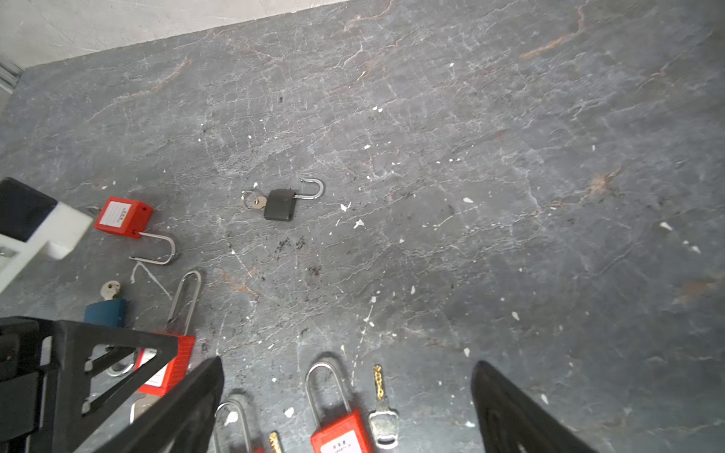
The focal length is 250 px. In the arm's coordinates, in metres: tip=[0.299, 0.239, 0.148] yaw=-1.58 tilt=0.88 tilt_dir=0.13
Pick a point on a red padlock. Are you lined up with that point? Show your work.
Red padlock: pixel (343, 436)
Where the gripper would land if it went straight down: (370, 354)
Gap right in the picture: about -0.020 m
Gap up in the picture: about -0.050 m
Picture right, in the arm's axes = (cos(yaw), sin(yaw)) = (cos(-1.58), sin(-1.58)) = (-0.009, -1.000)
Picture up, in the arm's axes = (-sin(yaw), cos(yaw)) = (1.000, -0.009)
Move = gap right * picture right + gap up * picture up = -0.020 * (-0.009, -1.000) + (-0.050) * (1.000, -0.009) = (-0.050, 0.020) m
Target = tip + move = (0.299, 0.239) + (-0.050, 0.020) = (0.249, 0.259) m
Distance to move = sqrt((-0.050)^2 + 0.020^2) = 0.054 m
Lined up (within 0.02 m)? 0.054 >= 0.02, so no
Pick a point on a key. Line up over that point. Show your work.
Key: pixel (383, 420)
Where the gripper would land if it went straight down: (370, 354)
Gap right in the picture: about 0.009 m
Gap up in the picture: about -0.044 m
Picture right, in the arm's axes = (cos(yaw), sin(yaw)) = (cos(-1.58), sin(-1.58)) = (-0.009, -1.000)
Picture up, in the arm's axes = (-sin(yaw), cos(yaw)) = (1.000, -0.009)
Move = gap right * picture right + gap up * picture up = 0.009 * (-0.009, -1.000) + (-0.044) * (1.000, -0.009) = (-0.044, -0.009) m
Target = tip + move = (0.299, 0.239) + (-0.044, -0.009) = (0.255, 0.230) m
Distance to move = sqrt((-0.044)^2 + (-0.009)^2) = 0.045 m
Lined up before the move (within 0.02 m)? 0.045 >= 0.02, so no
